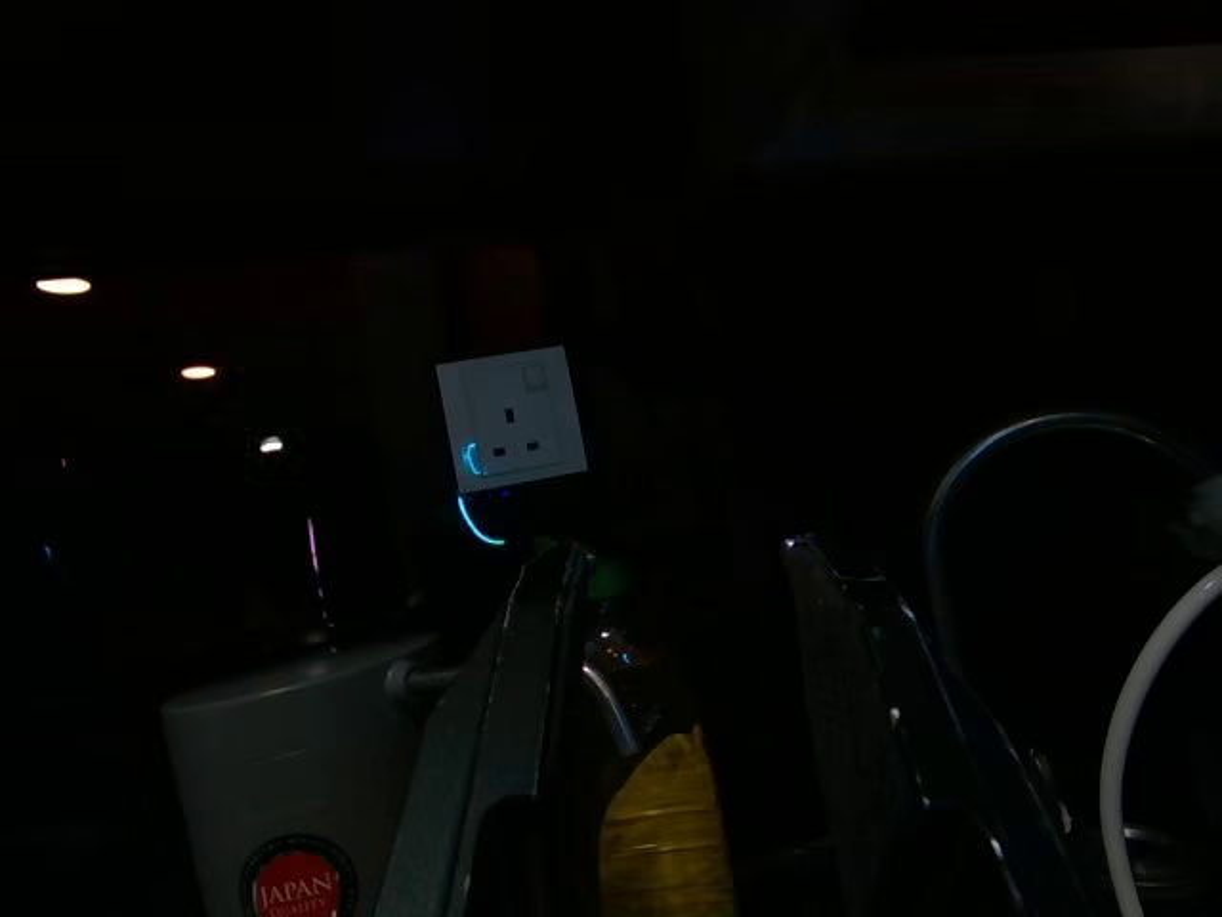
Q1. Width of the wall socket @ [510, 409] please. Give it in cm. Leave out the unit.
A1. 8.3

